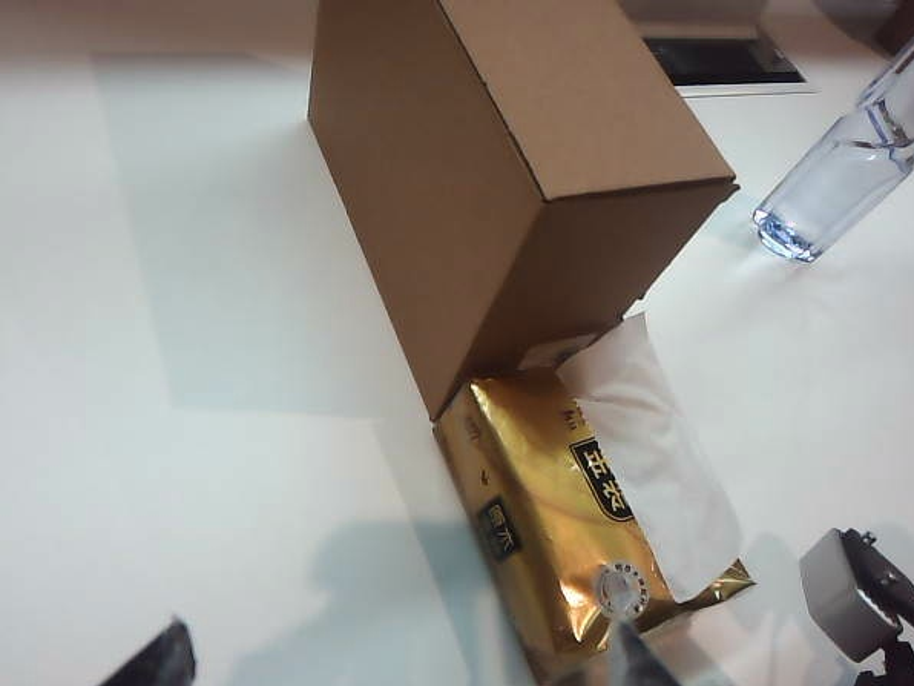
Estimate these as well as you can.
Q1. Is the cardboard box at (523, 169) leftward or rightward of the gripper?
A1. right

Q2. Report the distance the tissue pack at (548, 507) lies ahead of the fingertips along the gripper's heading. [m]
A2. 0.175 m

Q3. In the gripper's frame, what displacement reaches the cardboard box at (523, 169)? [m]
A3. 0.027 m right, then 0.022 m up, then 0.184 m forward

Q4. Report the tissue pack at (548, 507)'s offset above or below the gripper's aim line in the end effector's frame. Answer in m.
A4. 0.123 m down

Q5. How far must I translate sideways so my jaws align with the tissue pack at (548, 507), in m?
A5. 0.043 m right

